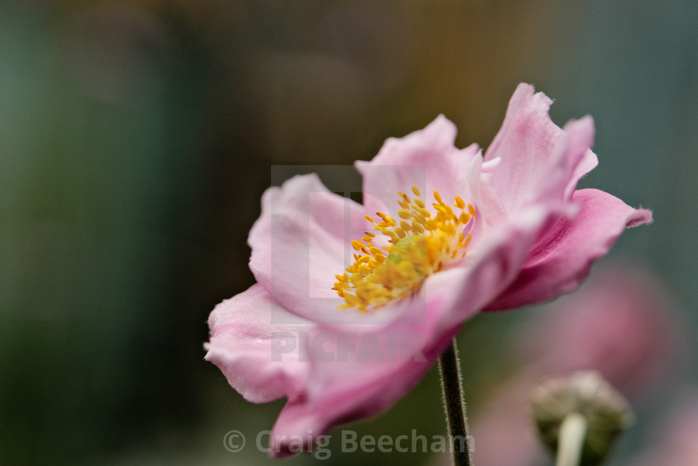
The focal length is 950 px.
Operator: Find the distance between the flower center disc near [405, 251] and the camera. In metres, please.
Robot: About 0.128 metres from the camera.
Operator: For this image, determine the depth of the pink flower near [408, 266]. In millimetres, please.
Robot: I'd estimate 125 millimetres.
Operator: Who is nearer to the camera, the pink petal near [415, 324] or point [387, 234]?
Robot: The pink petal near [415, 324].
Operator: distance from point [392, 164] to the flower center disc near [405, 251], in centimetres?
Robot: My estimate is 2.4 centimetres.
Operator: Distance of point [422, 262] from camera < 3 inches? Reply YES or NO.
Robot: NO
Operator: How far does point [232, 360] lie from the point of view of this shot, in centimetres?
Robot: Depth: 11.5 centimetres.
